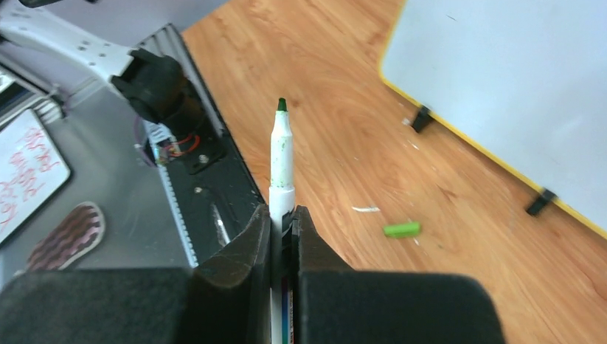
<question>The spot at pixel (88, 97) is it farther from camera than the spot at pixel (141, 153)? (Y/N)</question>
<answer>Y</answer>
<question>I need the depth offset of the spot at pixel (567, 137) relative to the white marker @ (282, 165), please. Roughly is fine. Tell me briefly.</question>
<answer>The spot at pixel (567, 137) sits 18 cm further back.</answer>
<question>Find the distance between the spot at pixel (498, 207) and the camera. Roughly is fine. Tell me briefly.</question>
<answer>That's 36 cm.</answer>
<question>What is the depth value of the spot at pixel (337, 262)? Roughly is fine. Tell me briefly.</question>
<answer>Roughly 8 cm.</answer>
